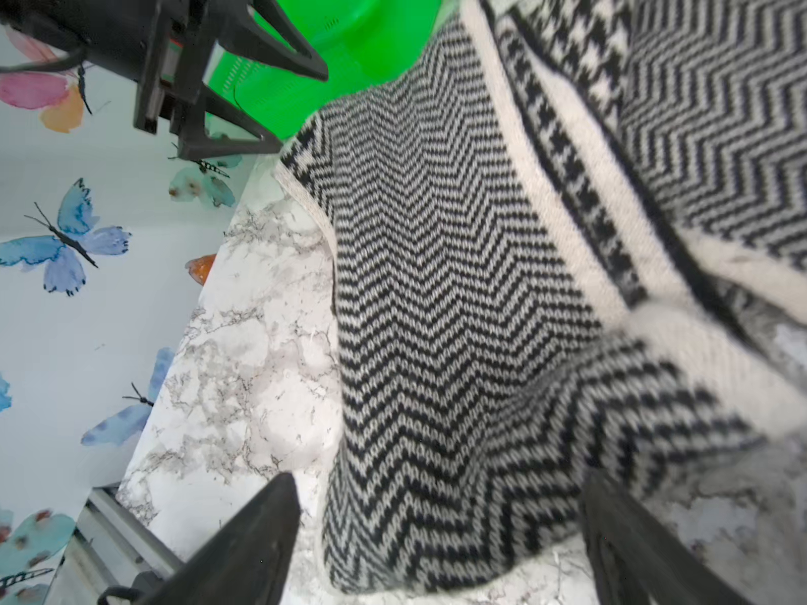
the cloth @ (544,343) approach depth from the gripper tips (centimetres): 9.7
